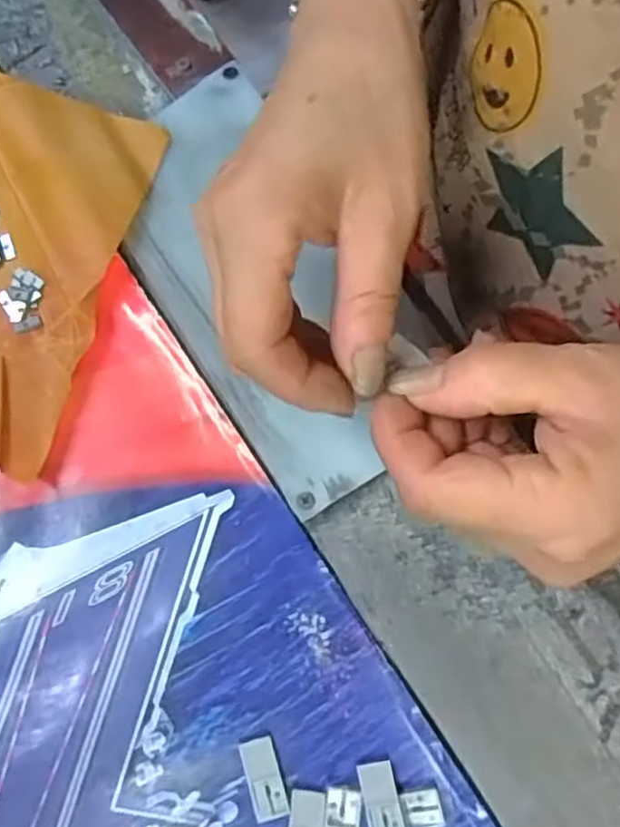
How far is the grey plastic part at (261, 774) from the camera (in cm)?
27.1
